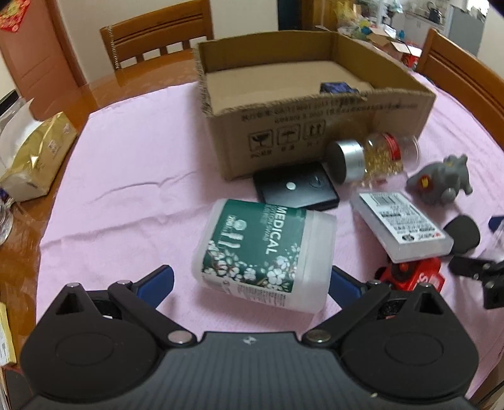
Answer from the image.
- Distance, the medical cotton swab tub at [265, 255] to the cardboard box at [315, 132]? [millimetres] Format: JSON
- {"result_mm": 120}
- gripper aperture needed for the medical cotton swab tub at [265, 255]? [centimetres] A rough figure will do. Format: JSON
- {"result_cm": 8}
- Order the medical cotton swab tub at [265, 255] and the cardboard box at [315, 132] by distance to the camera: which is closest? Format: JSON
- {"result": "medical cotton swab tub"}
